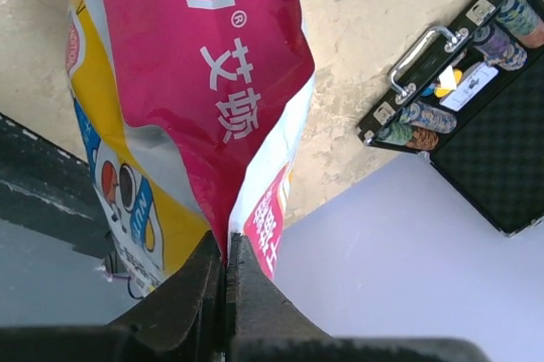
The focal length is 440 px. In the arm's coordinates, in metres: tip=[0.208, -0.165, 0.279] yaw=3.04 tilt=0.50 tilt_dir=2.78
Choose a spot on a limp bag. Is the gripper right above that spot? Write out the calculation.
Limp bag: pixel (190, 61)
Spot straight below the gripper: above the picture
Offset right in the picture ≈ 0.013 m
Offset up in the picture ≈ 0.031 m (as if seen from straight overhead; perspective puts the point's pixel below the landing spot)
Picture right, in the arm's axes = (cos(yaw), sin(yaw)) = (cos(3.04), sin(3.04)) = (-0.995, 0.101)
Picture up, in the arm's axes = (-sin(yaw), cos(yaw)) = (-0.101, -0.995)
Move = offset right · picture right + offset up · picture up = 0.013 · (-0.995, 0.101) + 0.031 · (-0.101, -0.995) = (-0.016, -0.030) m
Goal = tip + move = (0.208, -0.165) + (-0.016, -0.030) = (0.192, -0.195) m
Distance to move = √((-0.016)² + (-0.030)²) = 0.034 m
Lined up (within 0.02 m)? 0.034 ≥ 0.02, so no
